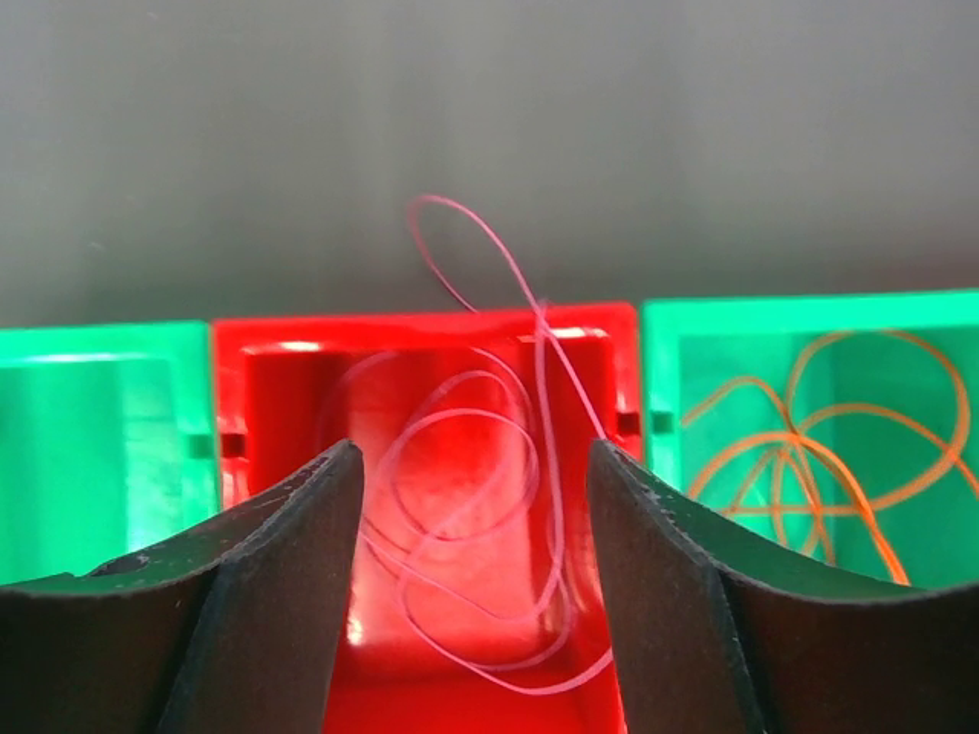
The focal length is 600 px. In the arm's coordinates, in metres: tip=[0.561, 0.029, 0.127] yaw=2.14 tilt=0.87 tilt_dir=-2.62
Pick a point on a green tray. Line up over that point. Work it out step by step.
Green tray: pixel (107, 416)
Where the gripper would land: (462, 421)
Gap right in the image ≈ -0.143 m
Gap up in the image ≈ 0.001 m
Image right, in the arm's axes = (cos(yaw), sin(yaw)) = (cos(2.14), sin(2.14)) = (-0.539, 0.842)
Image up, in the arm's axes = (-sin(yaw), cos(yaw)) = (-0.842, -0.539)
Move = gap right · image right + gap up · image up = -0.143 · (-0.539, 0.842) + 0.001 · (-0.842, -0.539) = (0.076, -0.121) m
Goal = tip + move = (0.561, 0.029) + (0.076, -0.121) = (0.637, -0.092) m
Distance to move = √(0.076² + (-0.121)²) = 0.143 m
Already lined up (within 0.02 m)? 0.143 ≥ 0.02, so no
